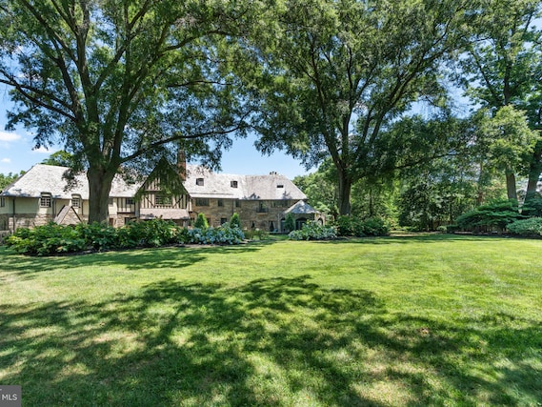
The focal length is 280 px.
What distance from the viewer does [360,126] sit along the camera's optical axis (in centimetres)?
2294

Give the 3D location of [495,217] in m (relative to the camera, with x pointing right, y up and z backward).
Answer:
(15.49, -0.98, -20.03)

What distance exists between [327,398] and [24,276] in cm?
676

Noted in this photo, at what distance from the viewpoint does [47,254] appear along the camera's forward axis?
8759mm

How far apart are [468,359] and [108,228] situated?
37.7 ft

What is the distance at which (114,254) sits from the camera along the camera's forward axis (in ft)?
30.0

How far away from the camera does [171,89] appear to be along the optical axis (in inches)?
578

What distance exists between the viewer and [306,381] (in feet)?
7.87

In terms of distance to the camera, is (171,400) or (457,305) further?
(457,305)

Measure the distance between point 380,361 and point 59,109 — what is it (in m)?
16.1

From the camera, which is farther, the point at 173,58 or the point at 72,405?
the point at 173,58

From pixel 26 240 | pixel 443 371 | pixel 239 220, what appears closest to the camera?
pixel 443 371

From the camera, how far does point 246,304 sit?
4.21 meters

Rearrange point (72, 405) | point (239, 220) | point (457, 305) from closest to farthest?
1. point (72, 405)
2. point (457, 305)
3. point (239, 220)

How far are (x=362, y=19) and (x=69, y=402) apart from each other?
853 inches

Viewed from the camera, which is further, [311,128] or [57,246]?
[311,128]

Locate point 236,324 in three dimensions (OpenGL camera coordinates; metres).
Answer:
(-0.44, -1.52, -3.50)

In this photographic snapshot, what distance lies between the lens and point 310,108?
19577mm

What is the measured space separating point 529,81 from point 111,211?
3740 centimetres

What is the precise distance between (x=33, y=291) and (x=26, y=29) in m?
12.5

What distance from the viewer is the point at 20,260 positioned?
25.4 ft

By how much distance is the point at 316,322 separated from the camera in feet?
11.7

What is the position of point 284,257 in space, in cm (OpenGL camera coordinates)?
(40, -169, -876)
